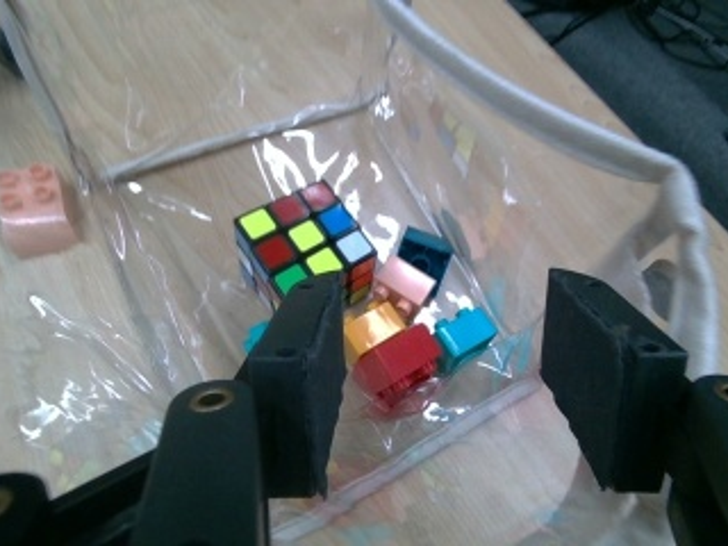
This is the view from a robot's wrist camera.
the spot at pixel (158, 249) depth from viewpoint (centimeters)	31.1
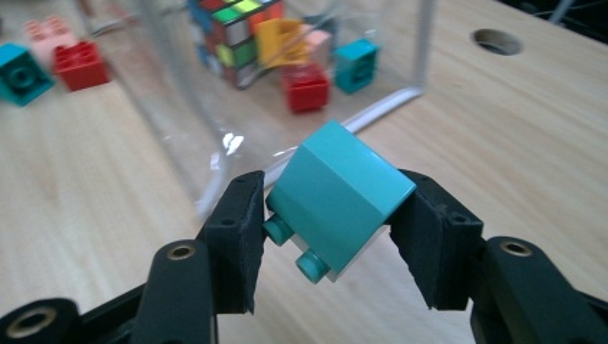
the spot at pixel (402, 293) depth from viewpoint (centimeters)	16.4
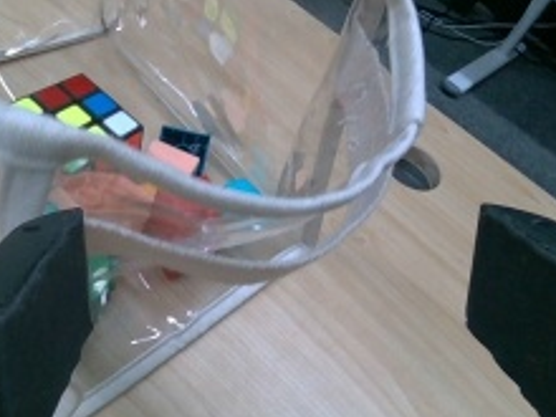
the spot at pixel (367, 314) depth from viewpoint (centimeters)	34.6
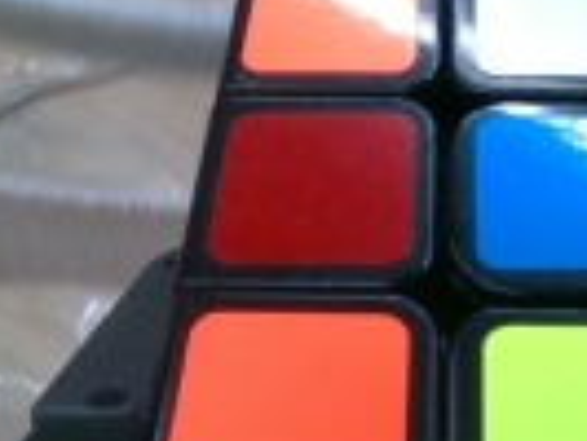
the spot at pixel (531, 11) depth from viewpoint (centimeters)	8.3
